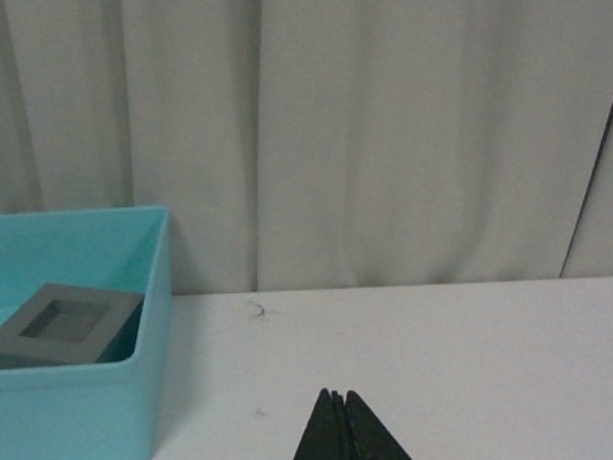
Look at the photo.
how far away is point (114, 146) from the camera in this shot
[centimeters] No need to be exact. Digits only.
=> 53
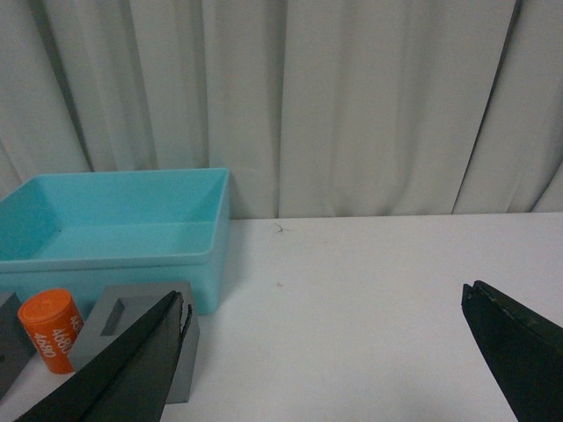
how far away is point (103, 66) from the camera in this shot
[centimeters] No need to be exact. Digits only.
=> 47
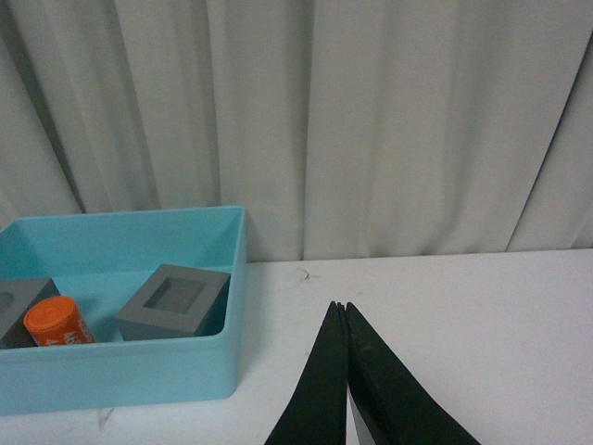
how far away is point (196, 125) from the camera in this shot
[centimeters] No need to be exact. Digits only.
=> 44
